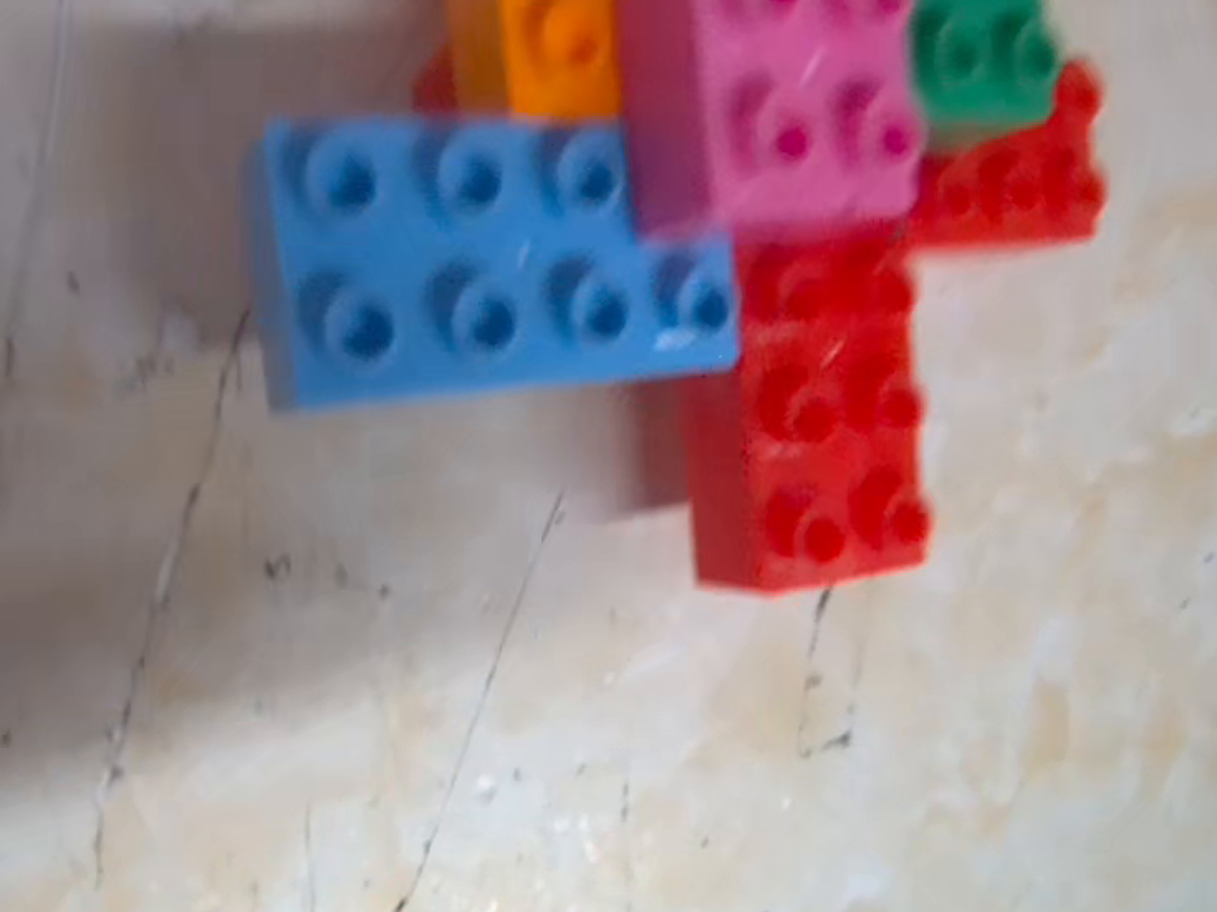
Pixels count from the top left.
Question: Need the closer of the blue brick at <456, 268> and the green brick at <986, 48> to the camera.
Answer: blue brick

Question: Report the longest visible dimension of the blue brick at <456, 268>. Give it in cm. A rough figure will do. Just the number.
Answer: 5

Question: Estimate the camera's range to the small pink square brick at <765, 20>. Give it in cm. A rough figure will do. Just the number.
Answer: 13

